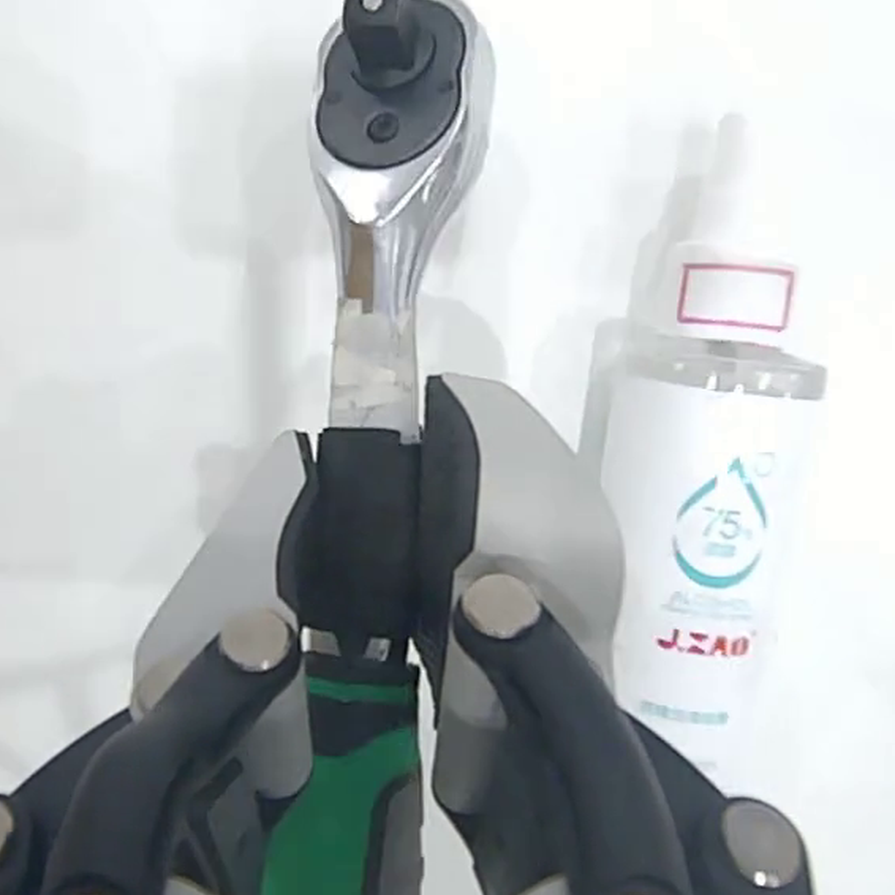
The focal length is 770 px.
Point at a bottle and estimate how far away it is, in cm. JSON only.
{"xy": [701, 451], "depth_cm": 13.8}
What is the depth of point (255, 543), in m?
0.100
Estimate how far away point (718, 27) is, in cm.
16.1
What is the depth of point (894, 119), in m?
0.161
